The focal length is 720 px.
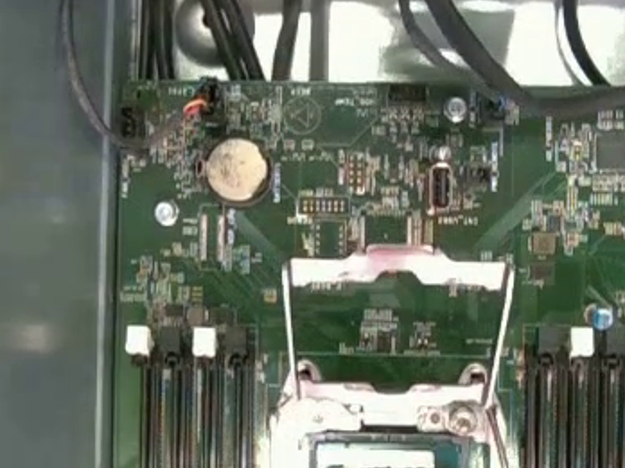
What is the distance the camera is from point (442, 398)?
0.733 ft

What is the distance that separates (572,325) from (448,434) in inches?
2.09

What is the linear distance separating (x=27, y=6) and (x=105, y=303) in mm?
94

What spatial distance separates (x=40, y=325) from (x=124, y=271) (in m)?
0.049

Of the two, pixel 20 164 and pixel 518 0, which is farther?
pixel 518 0

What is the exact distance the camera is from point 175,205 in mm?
237

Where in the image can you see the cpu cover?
(401,268)

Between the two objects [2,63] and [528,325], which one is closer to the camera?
[2,63]

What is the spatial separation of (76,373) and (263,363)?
57 mm

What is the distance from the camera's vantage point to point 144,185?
23.9 centimetres

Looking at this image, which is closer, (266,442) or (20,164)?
(20,164)

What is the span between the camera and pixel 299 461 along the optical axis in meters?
0.230

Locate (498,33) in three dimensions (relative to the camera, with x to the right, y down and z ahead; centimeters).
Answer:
(6.5, -7.0, 24.4)

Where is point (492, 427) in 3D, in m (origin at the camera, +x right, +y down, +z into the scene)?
(0.057, 0.062, 0.224)

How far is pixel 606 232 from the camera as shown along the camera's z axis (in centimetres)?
22.7

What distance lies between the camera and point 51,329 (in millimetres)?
198

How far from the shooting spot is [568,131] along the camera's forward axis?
0.751ft

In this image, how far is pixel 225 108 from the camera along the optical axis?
0.778ft
